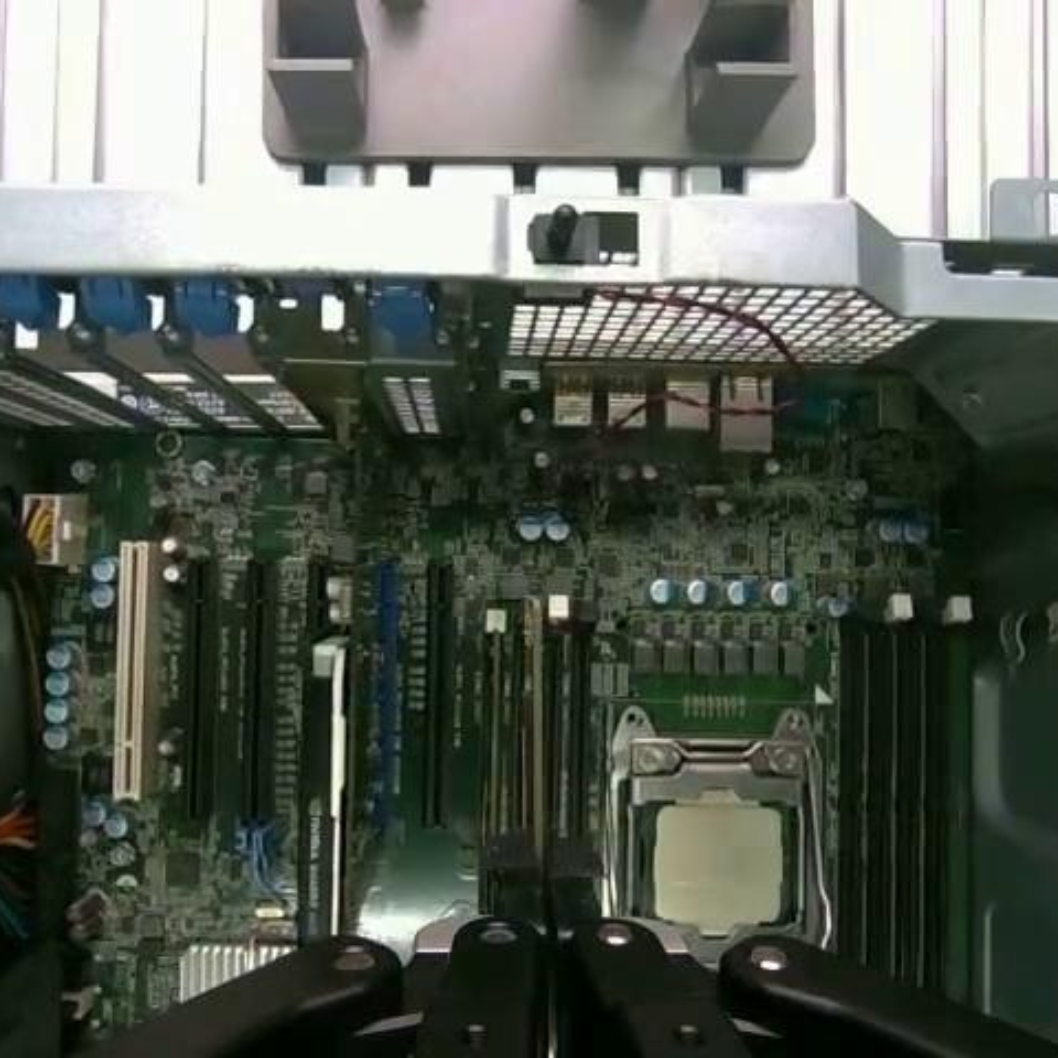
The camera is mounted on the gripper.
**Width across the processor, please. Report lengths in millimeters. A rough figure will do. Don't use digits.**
Forty-four millimetres

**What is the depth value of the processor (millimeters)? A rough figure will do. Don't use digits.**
Two hundred ninety-four millimetres

